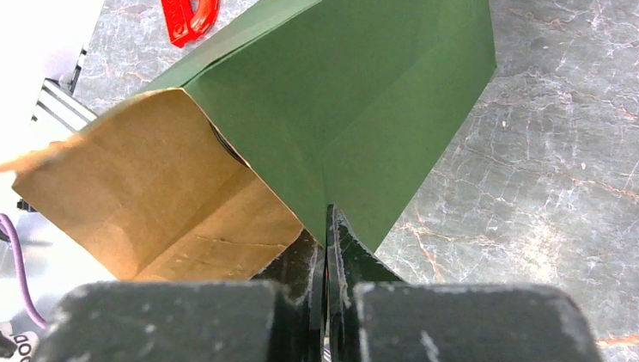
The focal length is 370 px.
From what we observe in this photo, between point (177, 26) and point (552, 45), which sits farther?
point (177, 26)

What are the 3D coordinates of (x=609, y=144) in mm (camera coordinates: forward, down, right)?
(297, -30, 240)

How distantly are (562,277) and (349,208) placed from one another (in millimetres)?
256

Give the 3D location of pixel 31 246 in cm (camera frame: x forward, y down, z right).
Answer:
(67.8, 11.7, -51.5)

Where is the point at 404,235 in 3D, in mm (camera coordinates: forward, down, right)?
(373, 55, 86)

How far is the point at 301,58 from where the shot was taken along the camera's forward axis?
120 mm

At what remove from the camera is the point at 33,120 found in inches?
26.99

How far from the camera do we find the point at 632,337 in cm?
28.8

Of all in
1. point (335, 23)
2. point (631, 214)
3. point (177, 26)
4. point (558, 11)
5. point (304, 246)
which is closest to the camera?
point (304, 246)

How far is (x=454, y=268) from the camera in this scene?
1.151 feet

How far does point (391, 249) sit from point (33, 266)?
2.147 ft

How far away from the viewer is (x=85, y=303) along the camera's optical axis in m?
0.034

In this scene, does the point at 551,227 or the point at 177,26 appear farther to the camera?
the point at 177,26

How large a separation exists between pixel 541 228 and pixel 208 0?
18.69 inches

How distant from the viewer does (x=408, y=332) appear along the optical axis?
0.031m

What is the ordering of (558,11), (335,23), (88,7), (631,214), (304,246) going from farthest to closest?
(88,7) > (558,11) > (631,214) > (335,23) > (304,246)

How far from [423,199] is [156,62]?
43.0 centimetres

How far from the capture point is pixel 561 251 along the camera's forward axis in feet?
1.021

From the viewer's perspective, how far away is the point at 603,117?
29.9 cm

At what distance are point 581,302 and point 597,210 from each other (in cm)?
7.8

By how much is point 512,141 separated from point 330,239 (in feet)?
0.936

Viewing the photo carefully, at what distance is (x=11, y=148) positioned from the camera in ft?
2.243

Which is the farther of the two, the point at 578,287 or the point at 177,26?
the point at 177,26
